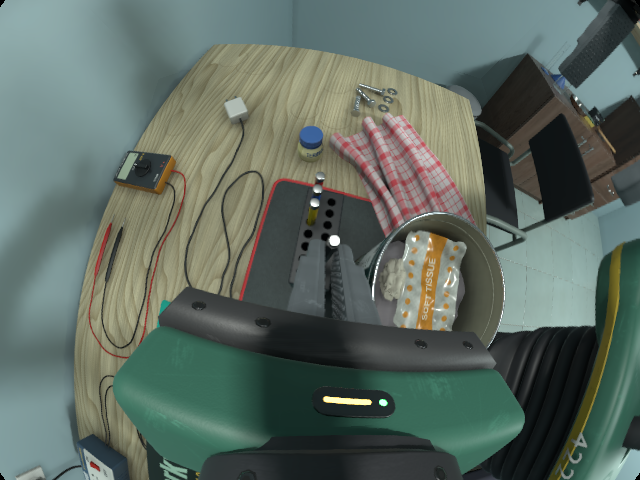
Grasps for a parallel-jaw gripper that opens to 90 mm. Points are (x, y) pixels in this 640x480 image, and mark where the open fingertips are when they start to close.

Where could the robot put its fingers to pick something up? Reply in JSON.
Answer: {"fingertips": [[291, 146], [329, 149]]}

